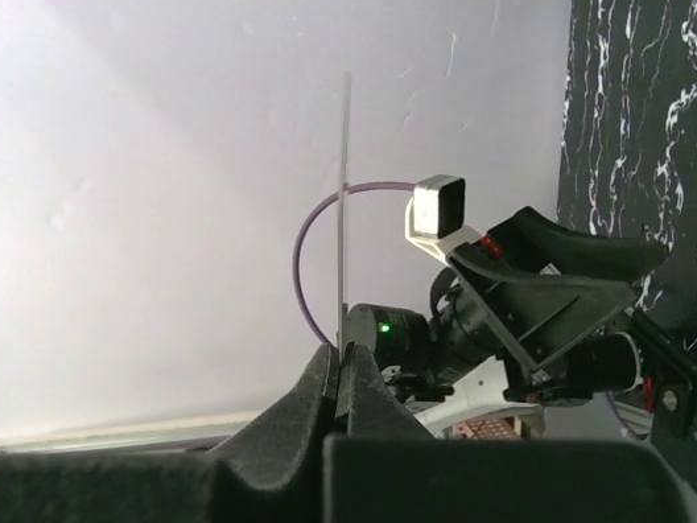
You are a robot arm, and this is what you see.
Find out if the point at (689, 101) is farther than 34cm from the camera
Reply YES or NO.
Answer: YES.
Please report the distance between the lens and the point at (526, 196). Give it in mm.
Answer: 834mm.
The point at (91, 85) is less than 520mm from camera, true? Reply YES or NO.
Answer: NO.
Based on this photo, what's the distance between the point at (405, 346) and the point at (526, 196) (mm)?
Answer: 474mm.
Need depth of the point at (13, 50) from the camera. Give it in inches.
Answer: 29.4in.
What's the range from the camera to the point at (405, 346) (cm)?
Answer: 44.5cm.
